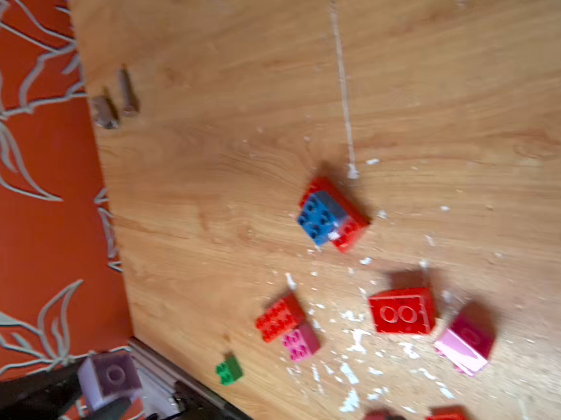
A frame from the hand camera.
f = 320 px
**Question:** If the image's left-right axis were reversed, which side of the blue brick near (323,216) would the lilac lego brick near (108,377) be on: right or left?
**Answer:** Right

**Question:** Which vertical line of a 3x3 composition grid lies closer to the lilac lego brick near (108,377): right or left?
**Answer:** Left

